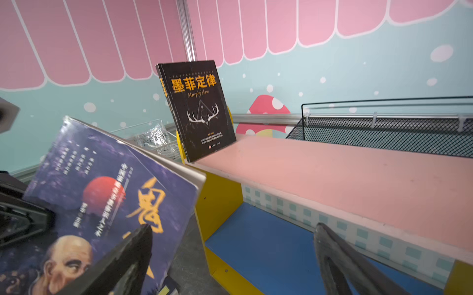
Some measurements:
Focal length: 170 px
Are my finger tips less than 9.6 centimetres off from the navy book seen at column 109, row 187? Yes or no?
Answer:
No.
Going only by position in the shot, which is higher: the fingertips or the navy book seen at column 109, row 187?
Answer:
The navy book seen at column 109, row 187.
